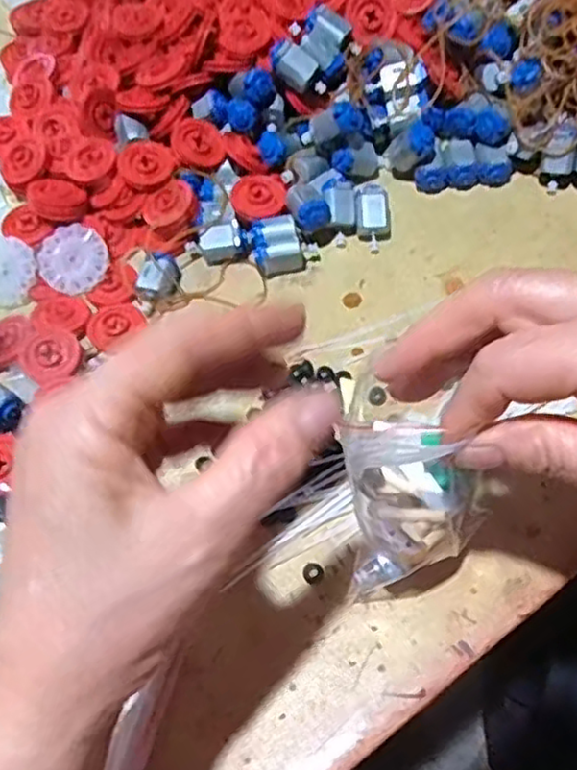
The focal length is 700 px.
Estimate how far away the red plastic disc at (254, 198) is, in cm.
41.8
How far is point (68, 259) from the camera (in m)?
0.41
